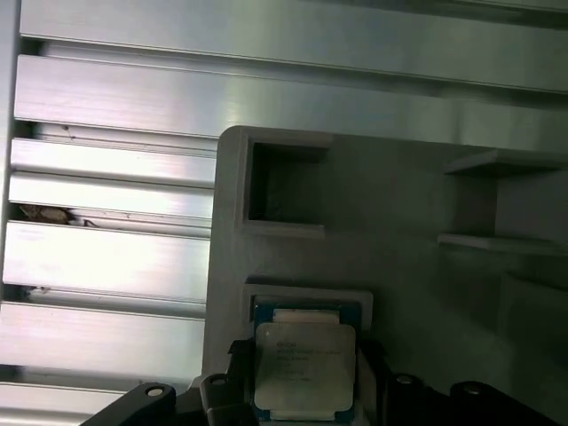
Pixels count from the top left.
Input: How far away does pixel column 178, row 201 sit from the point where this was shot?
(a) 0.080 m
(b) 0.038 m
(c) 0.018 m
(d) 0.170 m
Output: (d)
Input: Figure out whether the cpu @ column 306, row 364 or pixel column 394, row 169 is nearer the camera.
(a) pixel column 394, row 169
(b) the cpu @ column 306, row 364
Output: (b)
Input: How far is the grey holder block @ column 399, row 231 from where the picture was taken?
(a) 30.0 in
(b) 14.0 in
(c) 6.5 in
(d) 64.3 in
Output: (c)
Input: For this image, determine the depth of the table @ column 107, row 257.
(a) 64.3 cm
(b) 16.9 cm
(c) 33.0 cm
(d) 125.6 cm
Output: (b)
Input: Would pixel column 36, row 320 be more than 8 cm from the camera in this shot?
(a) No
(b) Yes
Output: (b)
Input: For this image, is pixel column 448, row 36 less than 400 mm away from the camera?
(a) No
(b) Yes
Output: (b)
